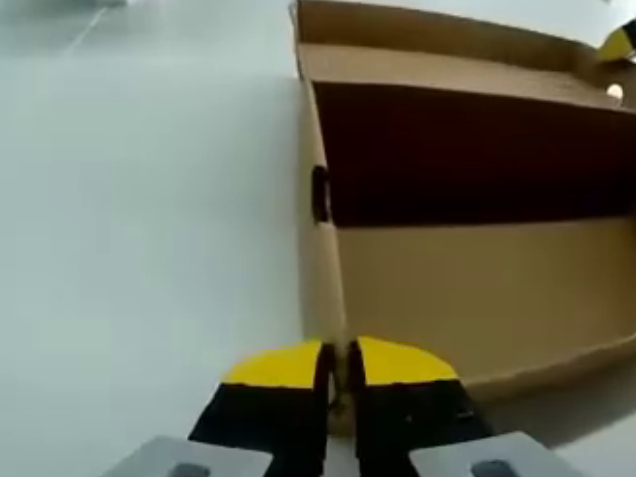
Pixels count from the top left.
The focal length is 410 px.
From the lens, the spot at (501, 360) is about 19.6 cm away.
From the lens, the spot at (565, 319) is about 21.2 cm away.
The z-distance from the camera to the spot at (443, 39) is 32.2 cm.
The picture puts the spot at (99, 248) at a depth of 22.5 cm.
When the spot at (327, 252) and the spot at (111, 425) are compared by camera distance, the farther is the spot at (111, 425).
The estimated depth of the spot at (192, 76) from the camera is 33.6 cm.
